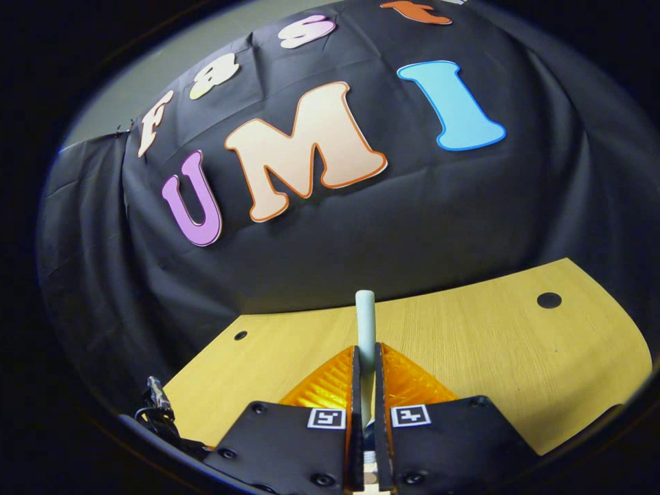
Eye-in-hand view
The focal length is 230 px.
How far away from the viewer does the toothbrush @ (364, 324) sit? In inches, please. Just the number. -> 5.3
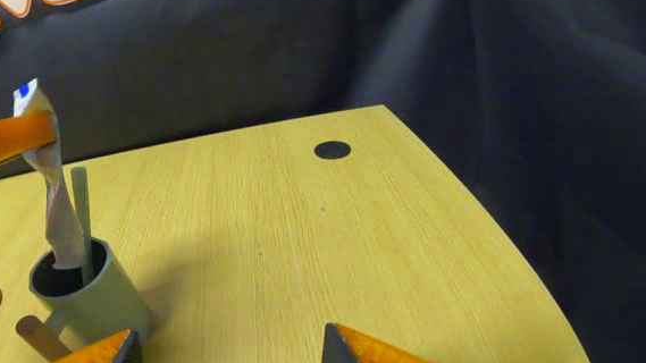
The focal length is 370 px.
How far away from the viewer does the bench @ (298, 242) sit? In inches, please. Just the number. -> 15.1
